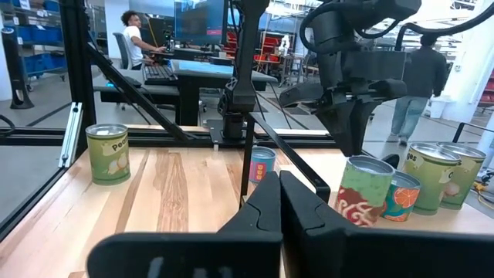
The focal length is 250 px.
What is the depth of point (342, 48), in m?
0.323
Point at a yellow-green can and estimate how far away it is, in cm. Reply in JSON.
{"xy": [106, 135], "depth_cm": 42.9}
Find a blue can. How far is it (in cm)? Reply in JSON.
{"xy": [263, 158], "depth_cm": 51.4}
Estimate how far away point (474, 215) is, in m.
0.424
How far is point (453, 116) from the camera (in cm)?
480.6
